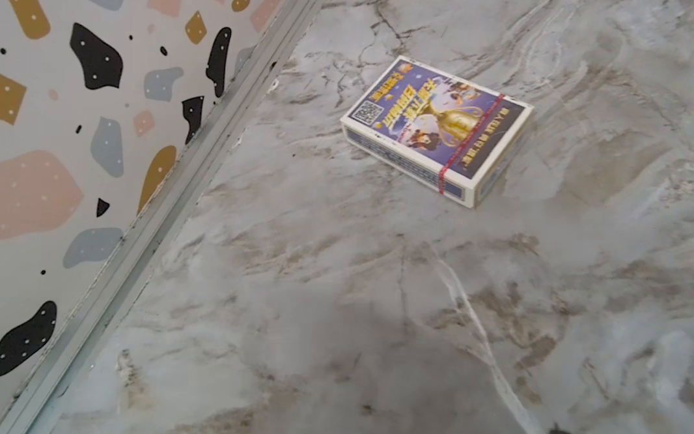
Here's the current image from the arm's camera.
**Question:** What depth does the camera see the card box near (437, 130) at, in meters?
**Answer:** Roughly 0.238 m.

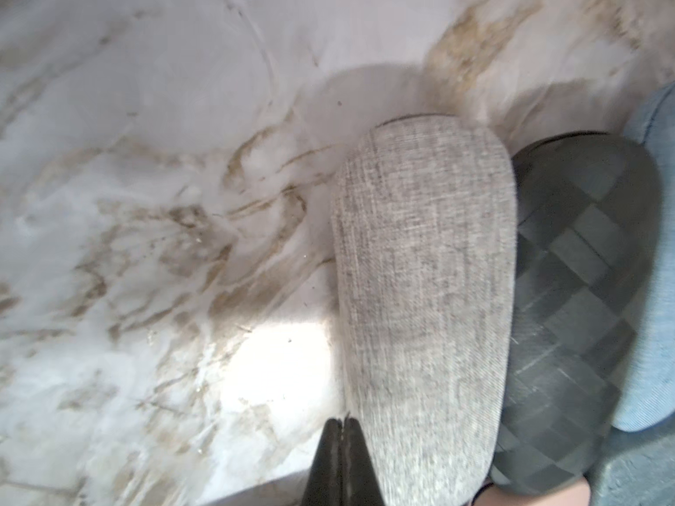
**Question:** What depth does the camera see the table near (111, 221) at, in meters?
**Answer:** Roughly 0.094 m.

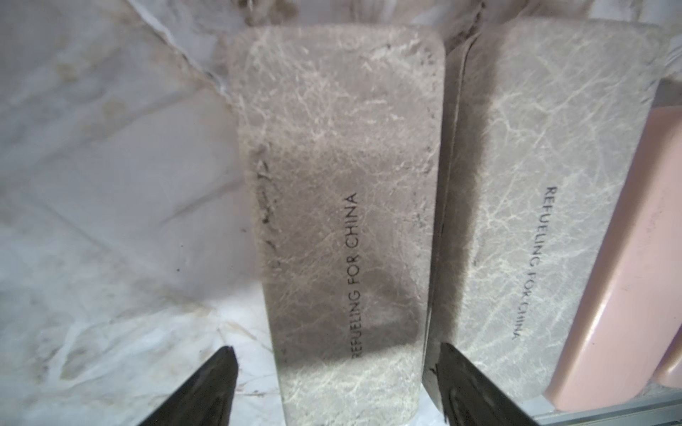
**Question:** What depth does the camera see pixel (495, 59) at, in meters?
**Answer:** Roughly 0.074 m.

